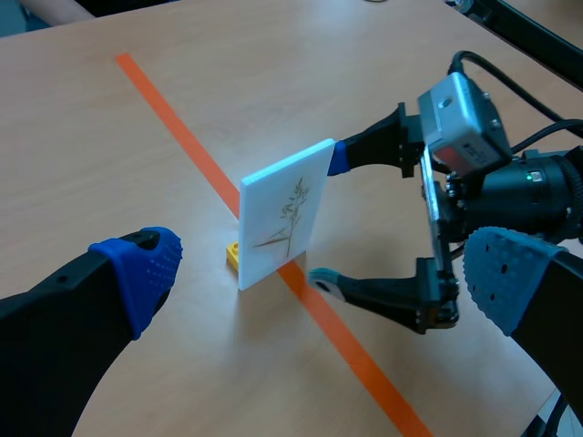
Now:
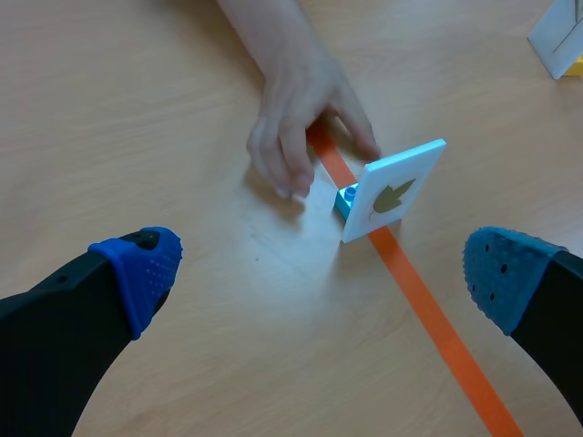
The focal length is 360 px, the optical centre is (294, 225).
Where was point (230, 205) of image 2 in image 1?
hidden
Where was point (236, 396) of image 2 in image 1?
out of view
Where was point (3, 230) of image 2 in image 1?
out of view
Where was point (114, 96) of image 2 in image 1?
[24, 176]
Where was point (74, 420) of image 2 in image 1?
on the gripper
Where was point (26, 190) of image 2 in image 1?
out of view
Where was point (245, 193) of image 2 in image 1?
hidden
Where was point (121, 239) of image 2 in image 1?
on the gripper
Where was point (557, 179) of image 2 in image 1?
hidden
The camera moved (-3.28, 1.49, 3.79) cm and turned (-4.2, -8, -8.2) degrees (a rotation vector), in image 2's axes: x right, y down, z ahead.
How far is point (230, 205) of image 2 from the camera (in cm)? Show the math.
In image 1: hidden, so can't triangulate
Depth ≈ 29.8 cm
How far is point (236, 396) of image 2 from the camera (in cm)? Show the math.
In image 1: out of view, so can't triangulate
Depth ≈ 23.7 cm
